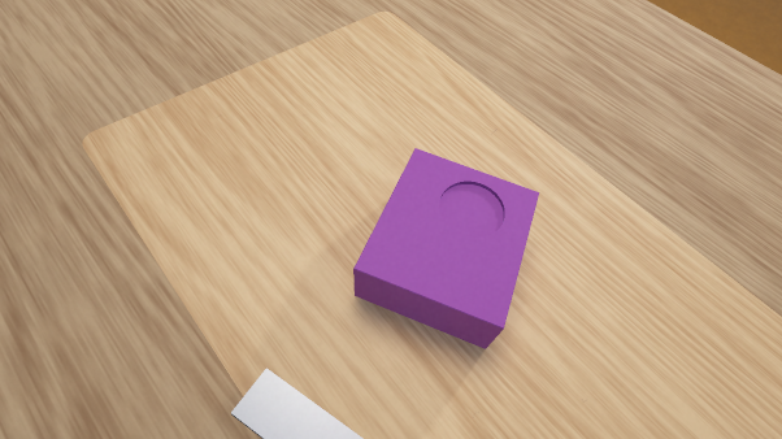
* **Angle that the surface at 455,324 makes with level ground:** 90°
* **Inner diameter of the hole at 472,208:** 4.7 cm
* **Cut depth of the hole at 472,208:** 0.4 cm
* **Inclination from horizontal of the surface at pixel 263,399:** 0°
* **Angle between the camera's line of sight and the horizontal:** 59°
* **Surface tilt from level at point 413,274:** 0°
